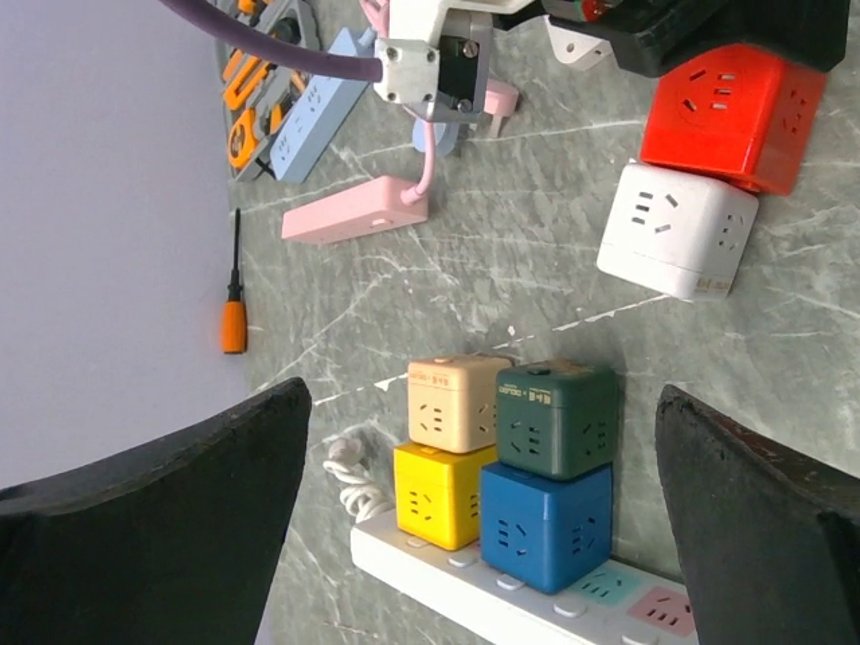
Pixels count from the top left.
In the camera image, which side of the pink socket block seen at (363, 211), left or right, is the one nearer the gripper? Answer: Right.
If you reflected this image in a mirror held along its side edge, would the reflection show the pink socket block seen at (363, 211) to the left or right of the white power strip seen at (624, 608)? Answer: Right.
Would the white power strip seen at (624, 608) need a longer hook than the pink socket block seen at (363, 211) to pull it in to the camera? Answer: No.
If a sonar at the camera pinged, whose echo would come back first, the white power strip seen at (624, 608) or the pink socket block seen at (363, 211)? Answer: The white power strip.
